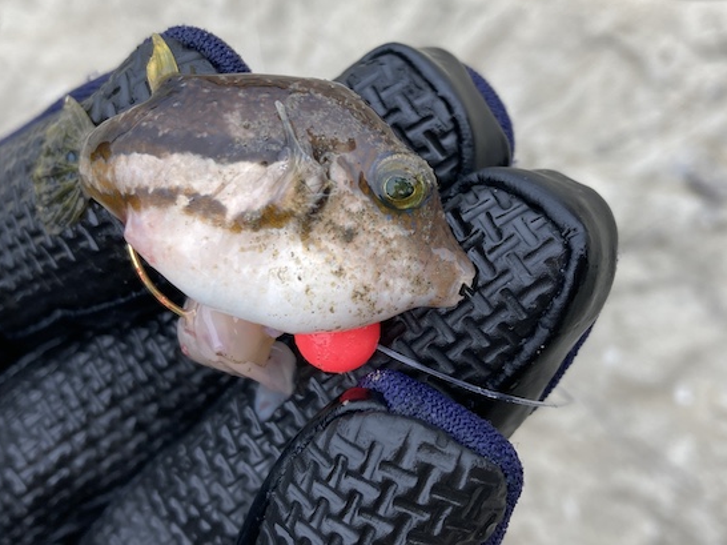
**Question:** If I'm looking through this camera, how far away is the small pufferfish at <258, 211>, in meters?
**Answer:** 0.154 m

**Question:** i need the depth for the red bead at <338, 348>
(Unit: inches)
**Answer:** 6.6 in

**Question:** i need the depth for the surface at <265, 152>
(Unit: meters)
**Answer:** 0.154 m

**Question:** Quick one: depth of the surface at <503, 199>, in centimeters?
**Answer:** 17.1 cm

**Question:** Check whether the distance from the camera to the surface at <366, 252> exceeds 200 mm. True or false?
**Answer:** False

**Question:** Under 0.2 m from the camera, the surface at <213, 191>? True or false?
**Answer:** True

